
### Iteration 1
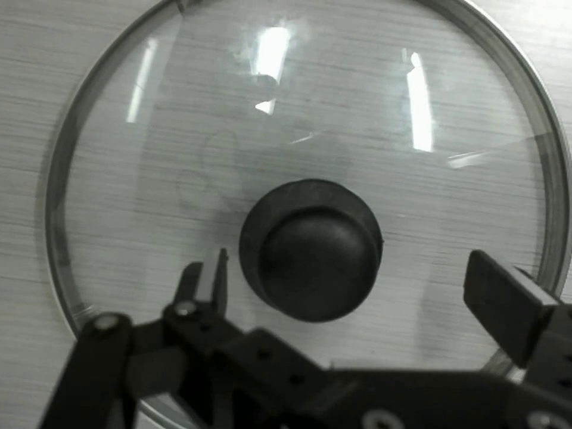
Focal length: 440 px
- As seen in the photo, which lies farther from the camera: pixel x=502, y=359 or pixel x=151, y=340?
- I'd go with pixel x=502, y=359.

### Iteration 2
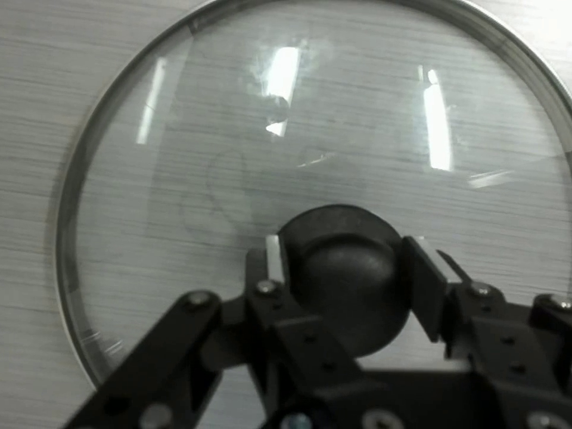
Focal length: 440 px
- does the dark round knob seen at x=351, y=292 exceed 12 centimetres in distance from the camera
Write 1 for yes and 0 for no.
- 1
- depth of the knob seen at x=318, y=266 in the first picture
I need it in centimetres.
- That's 16.5 centimetres.
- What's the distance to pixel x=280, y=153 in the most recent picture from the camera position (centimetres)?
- Depth: 20.3 centimetres.
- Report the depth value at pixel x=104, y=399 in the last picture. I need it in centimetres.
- Its depth is about 8.3 centimetres.
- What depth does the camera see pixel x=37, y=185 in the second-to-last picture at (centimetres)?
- 21.0 centimetres, roughly.
